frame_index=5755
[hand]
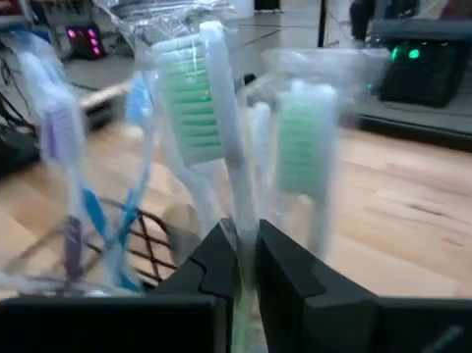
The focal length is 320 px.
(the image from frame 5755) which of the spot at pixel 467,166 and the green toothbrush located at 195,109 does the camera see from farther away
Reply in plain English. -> the spot at pixel 467,166
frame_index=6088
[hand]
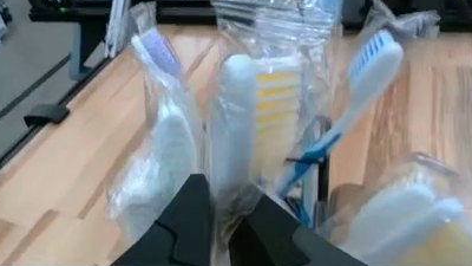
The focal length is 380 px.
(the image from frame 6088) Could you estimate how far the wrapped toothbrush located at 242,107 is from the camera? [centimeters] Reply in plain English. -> Estimated at 8.3 cm.
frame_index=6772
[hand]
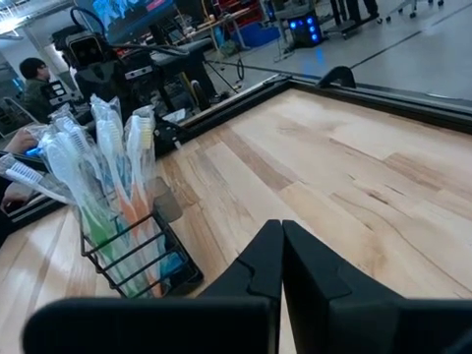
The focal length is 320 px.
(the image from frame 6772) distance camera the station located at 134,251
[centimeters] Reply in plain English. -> I'd say 30.3 cm.
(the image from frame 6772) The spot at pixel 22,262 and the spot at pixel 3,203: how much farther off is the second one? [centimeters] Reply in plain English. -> The spot at pixel 3,203 is 19.9 cm farther back.
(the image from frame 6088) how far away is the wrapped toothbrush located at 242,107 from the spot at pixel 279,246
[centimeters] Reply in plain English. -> Around 3.0 cm, point to point.
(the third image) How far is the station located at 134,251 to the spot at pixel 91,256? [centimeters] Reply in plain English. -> That's roughly 3.7 cm.
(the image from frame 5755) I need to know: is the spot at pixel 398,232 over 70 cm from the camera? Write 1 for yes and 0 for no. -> 0
